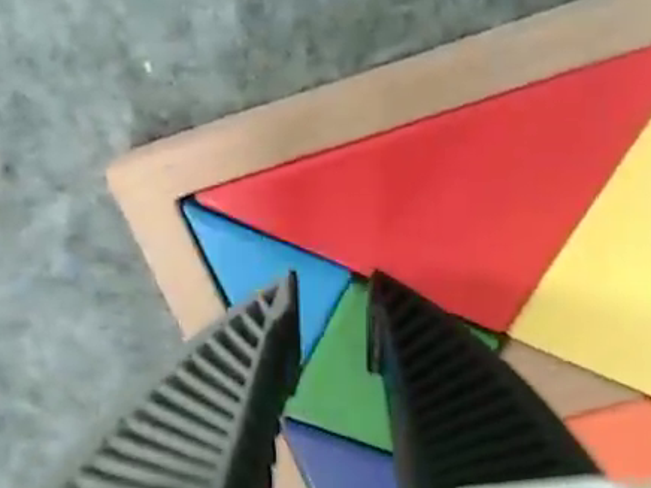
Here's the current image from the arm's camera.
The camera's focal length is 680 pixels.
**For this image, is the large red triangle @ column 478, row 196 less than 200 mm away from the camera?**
yes

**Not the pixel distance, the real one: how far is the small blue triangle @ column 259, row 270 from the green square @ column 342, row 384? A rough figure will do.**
about 29 mm

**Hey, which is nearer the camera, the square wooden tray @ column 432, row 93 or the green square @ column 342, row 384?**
the square wooden tray

